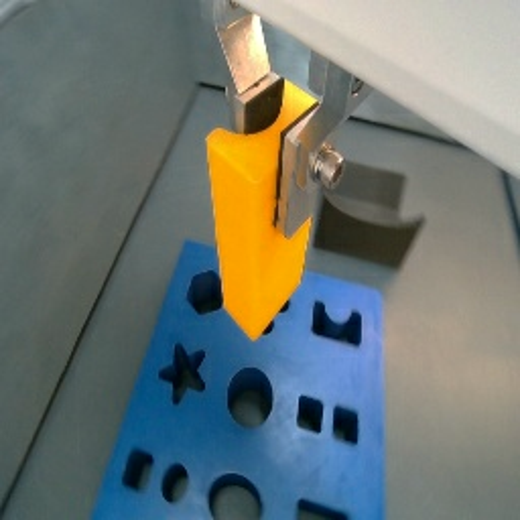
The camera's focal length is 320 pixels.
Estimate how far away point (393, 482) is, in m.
0.309
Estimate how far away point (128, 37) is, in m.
0.452
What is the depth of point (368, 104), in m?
0.552
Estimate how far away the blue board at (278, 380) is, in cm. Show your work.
True size ≈ 23.2 cm
Opposite edges: (137, 380), (382, 380)
Size in the image = 382 - 137 = 245 px
Depth = focal length · true size / size in the image = 320 · 23.2 / 245 = 30.3 cm
